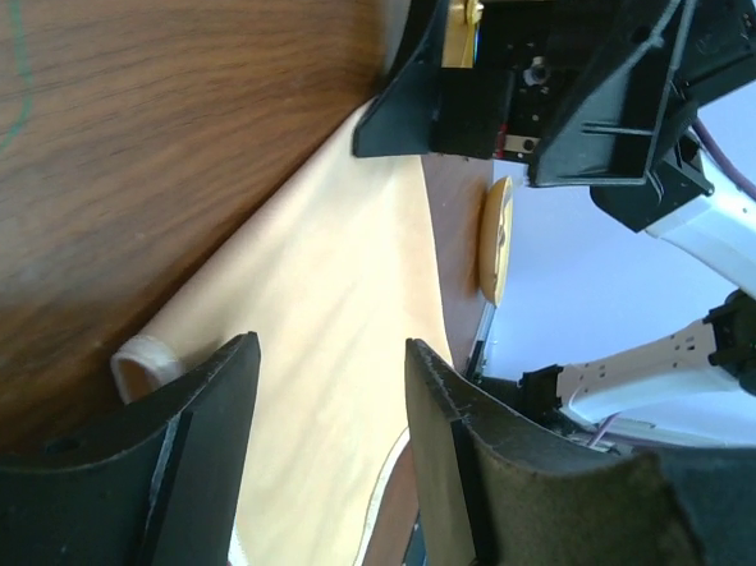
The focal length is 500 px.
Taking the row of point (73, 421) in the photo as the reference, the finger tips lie above it.
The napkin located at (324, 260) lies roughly 0.089 metres from the fingertips.
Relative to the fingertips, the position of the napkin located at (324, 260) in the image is higher.
